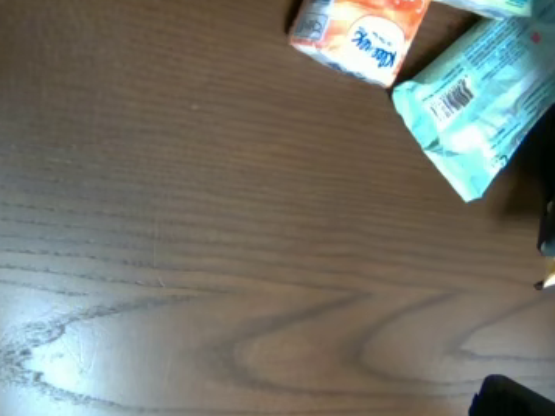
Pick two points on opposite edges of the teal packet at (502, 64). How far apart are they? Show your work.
Actual size ~ 6.0 cm
Edge pixels: (471, 28), (542, 112)
Size in the image = sqrt((542 - 471)**2 + (112 - 28)**2) = 110 px
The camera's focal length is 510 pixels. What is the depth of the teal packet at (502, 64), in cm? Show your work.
Distance from the camera = focal length * actual size / size in the image = 510 * 6.0 / 110 = 27.8 cm
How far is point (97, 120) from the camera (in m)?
0.223
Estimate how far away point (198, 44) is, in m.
0.229
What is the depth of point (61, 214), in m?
0.230
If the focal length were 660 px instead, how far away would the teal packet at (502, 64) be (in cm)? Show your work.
Distance from the camera = focal length * actual size / size in the image = 660 * 6.0 / 110 = 36.0 cm
